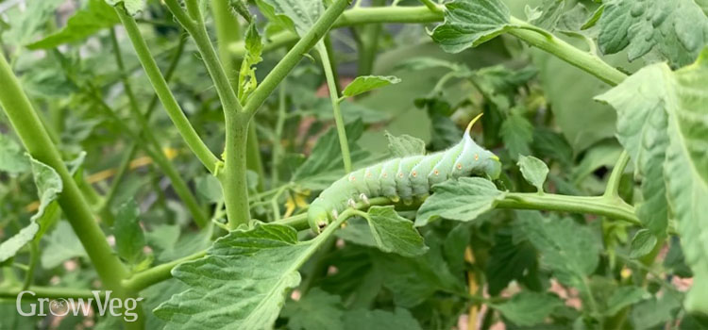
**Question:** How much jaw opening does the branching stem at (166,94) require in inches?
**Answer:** 0.2 inches

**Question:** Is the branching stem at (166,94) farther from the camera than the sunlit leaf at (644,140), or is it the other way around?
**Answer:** the branching stem

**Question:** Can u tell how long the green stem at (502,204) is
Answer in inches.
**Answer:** 7.5 inches

